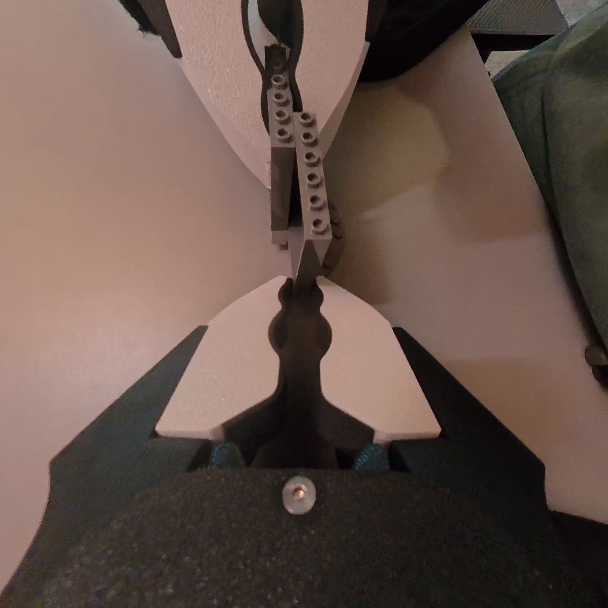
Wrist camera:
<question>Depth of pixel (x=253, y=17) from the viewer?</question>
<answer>About 19.5 cm from the camera.</answer>
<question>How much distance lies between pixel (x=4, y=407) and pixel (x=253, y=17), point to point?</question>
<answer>About 27.6 cm apart.</answer>
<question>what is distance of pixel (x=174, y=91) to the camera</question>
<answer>It's 17.8 cm away.</answer>
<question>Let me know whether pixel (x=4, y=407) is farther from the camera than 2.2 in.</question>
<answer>yep</answer>
